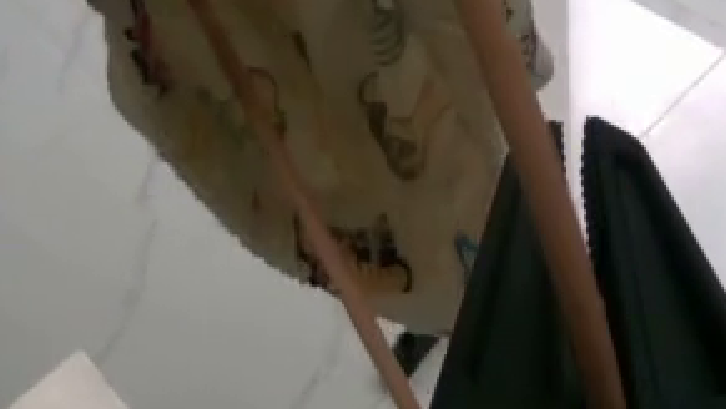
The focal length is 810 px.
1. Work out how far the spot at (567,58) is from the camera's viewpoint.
1.33 metres
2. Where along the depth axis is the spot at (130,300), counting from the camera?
1.32 metres
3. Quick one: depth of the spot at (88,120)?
1.54 metres
